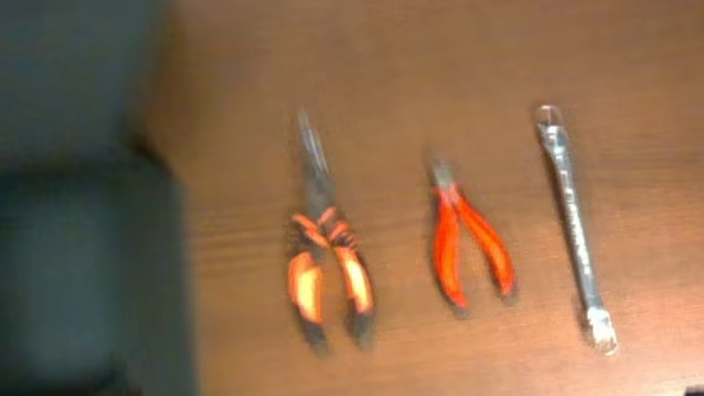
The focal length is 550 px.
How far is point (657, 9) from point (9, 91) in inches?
18.77

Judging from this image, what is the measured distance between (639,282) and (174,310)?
0.334 meters

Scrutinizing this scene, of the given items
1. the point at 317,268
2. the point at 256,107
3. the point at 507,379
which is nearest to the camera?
the point at 507,379

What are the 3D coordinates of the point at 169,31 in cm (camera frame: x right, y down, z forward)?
(-14.4, -13.3, 45.7)

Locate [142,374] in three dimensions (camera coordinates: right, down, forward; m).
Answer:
(-0.126, 0.108, 0.343)

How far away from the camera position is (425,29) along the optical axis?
425mm

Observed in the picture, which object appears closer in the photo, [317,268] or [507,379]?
[507,379]

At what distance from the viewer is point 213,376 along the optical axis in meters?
0.399

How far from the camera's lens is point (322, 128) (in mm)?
422

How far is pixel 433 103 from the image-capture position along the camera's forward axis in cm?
41.2

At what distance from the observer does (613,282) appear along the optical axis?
1.207 feet

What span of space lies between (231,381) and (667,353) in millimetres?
308

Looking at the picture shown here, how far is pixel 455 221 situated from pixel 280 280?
5.28 inches

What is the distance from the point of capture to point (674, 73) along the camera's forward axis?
1.276 feet

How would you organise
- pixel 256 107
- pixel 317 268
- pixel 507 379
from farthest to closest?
pixel 256 107 > pixel 317 268 > pixel 507 379

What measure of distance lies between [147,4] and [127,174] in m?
0.176

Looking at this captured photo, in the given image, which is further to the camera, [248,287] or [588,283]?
[248,287]

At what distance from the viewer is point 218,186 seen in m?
0.426

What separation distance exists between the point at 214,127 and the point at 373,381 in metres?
0.225

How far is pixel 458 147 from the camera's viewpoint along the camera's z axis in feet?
1.321

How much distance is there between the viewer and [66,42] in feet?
1.420

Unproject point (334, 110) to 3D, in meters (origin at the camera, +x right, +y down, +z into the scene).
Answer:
(-0.012, -0.066, 0.423)

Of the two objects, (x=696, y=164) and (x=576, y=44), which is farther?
(x=576, y=44)
